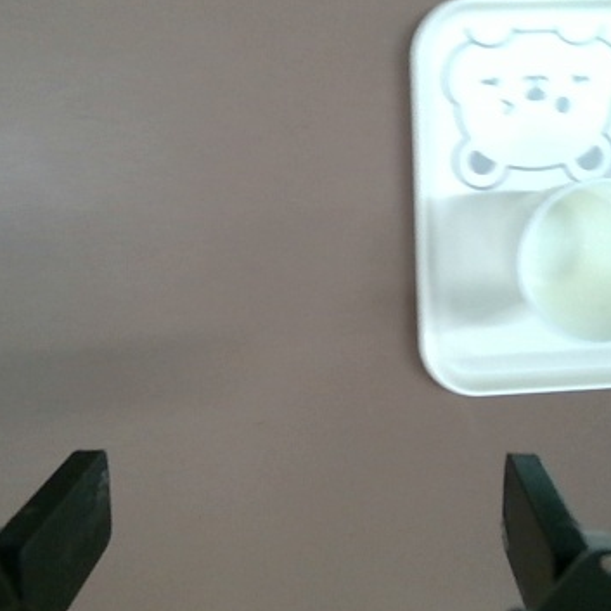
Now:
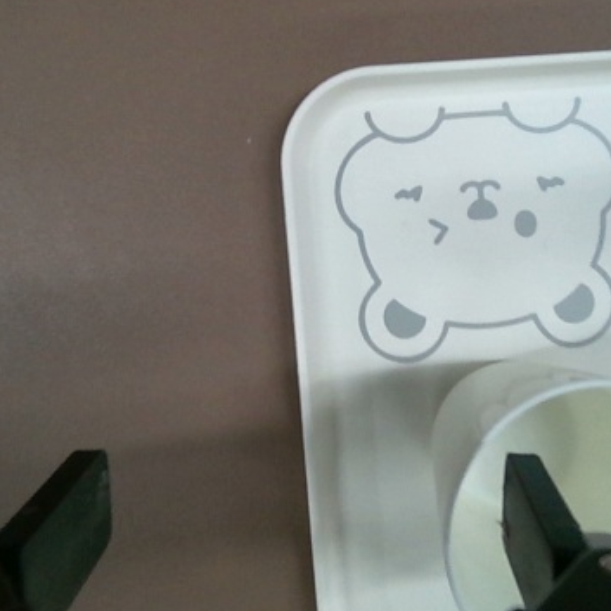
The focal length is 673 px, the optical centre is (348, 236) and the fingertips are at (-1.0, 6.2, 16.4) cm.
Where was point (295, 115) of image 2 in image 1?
[419, 26]
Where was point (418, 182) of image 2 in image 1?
[496, 74]
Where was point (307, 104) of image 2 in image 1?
[427, 19]
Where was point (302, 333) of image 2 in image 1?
[420, 166]
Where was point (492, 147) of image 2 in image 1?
[545, 54]
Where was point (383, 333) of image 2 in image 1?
[468, 171]
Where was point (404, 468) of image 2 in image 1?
[477, 256]
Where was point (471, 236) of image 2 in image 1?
[528, 111]
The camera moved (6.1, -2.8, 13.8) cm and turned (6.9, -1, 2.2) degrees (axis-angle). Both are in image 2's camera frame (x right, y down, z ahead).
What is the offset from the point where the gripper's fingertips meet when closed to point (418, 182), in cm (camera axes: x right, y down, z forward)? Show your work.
Match in image 1: (496, 74)
Lens distortion: small
With the camera's turn undone = (496, 74) rotated by (-6.9, 1, -2.2) degrees = (500, 152)
Disparity in x = 500 - 418 = 82 px
Pixels from centre = 500 - 348 = 152 px
Depth = (focal length * move right - pixels from centre * move ahead) / disparity = (673 * 6.1 - 152 * 13.8) / 82 = (4105.3 - 2097.6) / 82 = 2007.7 / 82 = 24.5 cm
Right of the camera = (x - centre x) * depth / focal length = (418 - 348) * 24.5 / 673 = 2.5 cm
Down from the camera = (y - centre y) * depth / focal length = (182 - 236) * 24.5 / 673 = -2.0 cm
From the fingertips = (right, down, depth) - fingertips = (2.5, -2.0, 24.5) - (-1.0, 6.2, 16.4) = (3.5, -8.2, 8.1) cm
Between the fingers? no
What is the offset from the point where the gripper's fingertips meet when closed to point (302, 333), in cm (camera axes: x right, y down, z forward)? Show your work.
Match in image 1: (420, 166)
Lens distortion: small
With the camera's turn undone = (420, 166) rotated by (-6.9, 1, -2.2) degrees = (430, 244)
Disparity in x = 430 - 302 = 128 px
Pixels from centre = 430 - 348 = 82 px
Depth = (focal length * move right - pixels from centre * move ahead) / disparity = (673 * 6.1 - 82 * 13.8) / 128 = (4105.3 - 1131.6) / 128 = 2973.7 / 128 = 23.2 cm
Right of the camera = (x - centre x) * depth / focal length = (302 - 348) * 23.2 / 673 = -1.6 cm
Down from the camera = (y - centre y) * depth / focal length = (333 - 236) * 23.2 / 673 = 3.3 cm
From the fingertips = (right, down, depth) - fingertips = (-1.6, 3.3, 23.2) - (-1.0, 6.2, 16.4) = (-0.6, -2.9, 6.8) cm
Between the fingers? no
